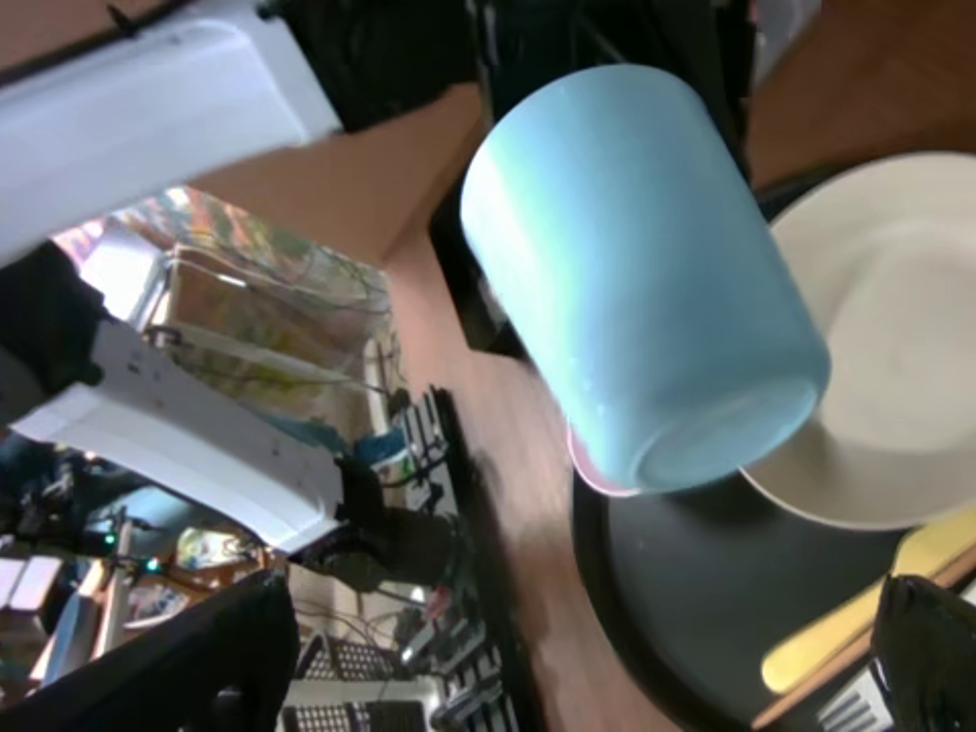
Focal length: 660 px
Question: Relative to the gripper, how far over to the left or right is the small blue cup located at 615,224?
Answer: 0.5 centimeters right

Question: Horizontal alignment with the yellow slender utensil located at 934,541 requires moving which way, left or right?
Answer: right

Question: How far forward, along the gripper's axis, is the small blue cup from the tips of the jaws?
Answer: 6.9 centimeters

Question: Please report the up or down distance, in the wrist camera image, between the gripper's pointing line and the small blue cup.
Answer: 4.0 centimeters up

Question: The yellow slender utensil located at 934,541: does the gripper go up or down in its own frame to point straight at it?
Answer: down

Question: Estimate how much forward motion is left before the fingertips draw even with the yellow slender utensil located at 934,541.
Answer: 19.3 centimeters

